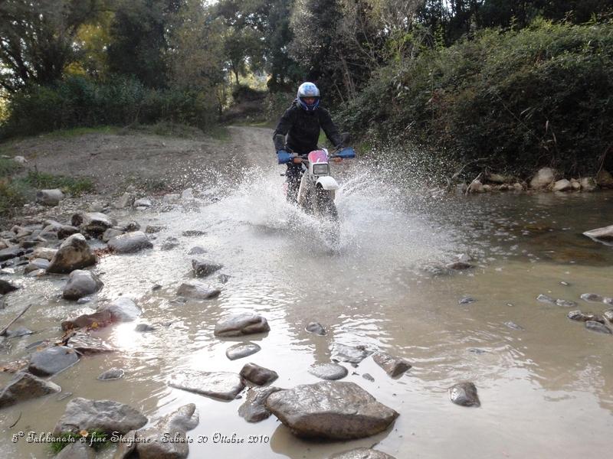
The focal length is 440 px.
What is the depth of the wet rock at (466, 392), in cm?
268.4
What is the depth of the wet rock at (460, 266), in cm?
521.1
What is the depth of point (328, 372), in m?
3.104
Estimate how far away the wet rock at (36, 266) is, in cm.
611.3
